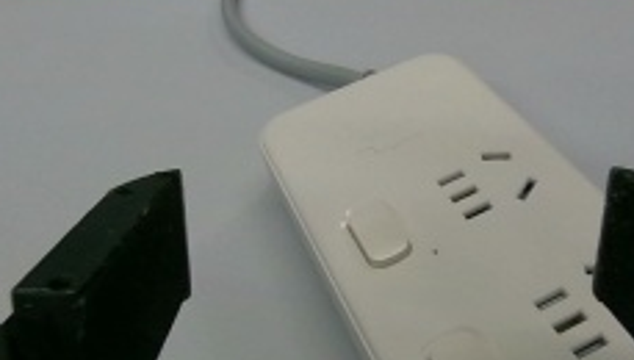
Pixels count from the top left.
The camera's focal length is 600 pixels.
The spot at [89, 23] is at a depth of 0.310 meters.
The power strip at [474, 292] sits 0.134 meters from the camera.
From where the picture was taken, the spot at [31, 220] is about 0.221 meters away.
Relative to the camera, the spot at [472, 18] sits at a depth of 0.251 meters.
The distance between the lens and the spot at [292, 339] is 0.169 meters.
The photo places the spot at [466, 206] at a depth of 0.150 meters.
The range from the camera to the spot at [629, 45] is 0.221 meters.
